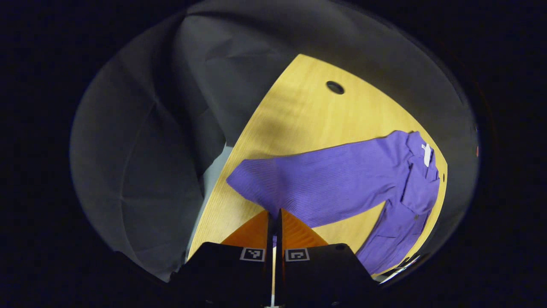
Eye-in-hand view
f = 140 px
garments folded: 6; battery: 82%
distance camera the table at (299,119)
(in cm) A rough figure will do. Digits only.
=> 24
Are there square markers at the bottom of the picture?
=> Yes, two of them
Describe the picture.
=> A wide-angle view shows a gripper with orange fingers in front of a purple garment spread on a light wooden table, with dark grey material around it.
In this picture, how far from the camera is the point at (323,205)? (in cm) A rough figure will do. Digits only.
=> 20
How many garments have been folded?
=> 6 garments have been folded.
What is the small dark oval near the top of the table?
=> A hole in the tabletop
From the camera's point of view, which is nearer: the purple shirt at (342,179) or the point at (233,227)?
=> point at (233,227)
